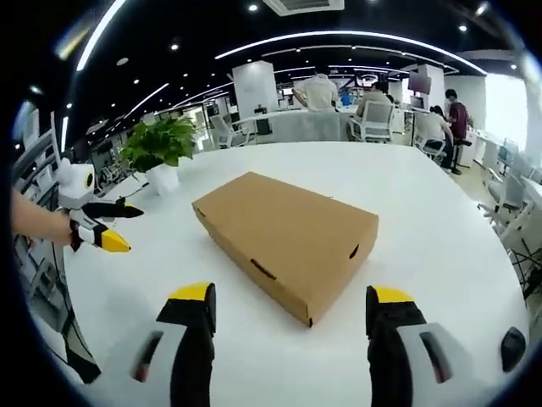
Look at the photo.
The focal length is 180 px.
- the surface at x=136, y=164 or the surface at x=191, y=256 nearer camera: The surface at x=191, y=256
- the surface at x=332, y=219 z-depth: 0.230 metres
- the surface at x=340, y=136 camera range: 1.043 metres
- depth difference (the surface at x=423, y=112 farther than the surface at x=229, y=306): 1.639 metres
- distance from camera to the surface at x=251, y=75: 4.201 metres
